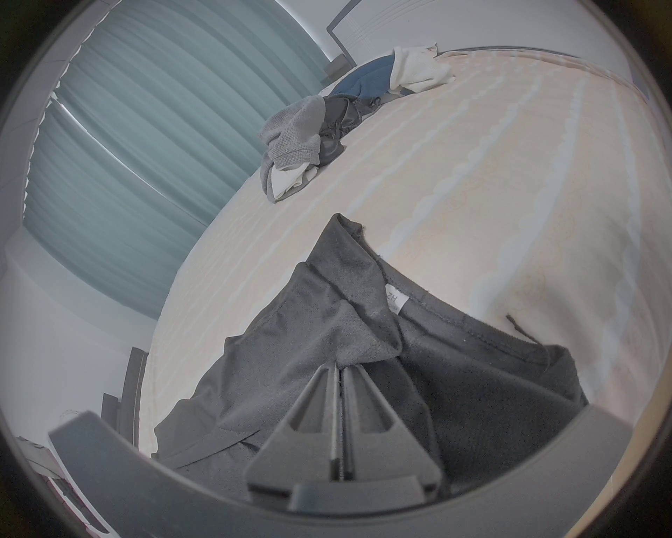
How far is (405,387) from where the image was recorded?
0.078 meters

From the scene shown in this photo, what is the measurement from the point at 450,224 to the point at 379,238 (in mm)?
58

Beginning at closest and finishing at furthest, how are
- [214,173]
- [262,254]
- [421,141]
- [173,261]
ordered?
[421,141] → [262,254] → [214,173] → [173,261]

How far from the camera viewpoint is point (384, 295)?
0.113 metres

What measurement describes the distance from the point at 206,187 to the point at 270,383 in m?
1.672

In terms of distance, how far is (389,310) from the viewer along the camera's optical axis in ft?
0.348

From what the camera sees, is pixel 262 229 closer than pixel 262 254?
No

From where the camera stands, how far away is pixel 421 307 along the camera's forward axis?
0.102 meters

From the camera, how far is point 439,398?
68 millimetres

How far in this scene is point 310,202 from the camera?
0.262m

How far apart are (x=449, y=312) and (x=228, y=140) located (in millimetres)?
1674

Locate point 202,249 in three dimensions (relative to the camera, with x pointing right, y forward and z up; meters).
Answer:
(-0.624, 0.734, 0.096)

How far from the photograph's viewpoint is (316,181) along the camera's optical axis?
29.4 cm

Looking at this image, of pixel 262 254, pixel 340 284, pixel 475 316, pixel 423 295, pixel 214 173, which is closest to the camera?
pixel 475 316

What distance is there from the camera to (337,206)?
0.700 feet

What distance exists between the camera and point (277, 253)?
241mm

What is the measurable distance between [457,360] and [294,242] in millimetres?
210

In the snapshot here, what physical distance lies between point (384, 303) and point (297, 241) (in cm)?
14.9

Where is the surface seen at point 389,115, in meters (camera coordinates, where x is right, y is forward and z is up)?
(0.108, 0.290, 0.312)

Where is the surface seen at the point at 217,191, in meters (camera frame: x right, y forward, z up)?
(-0.979, 1.275, 0.654)

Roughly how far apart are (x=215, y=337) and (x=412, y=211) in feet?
1.019

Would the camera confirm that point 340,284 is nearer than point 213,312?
Yes

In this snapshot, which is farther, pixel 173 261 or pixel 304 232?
pixel 173 261
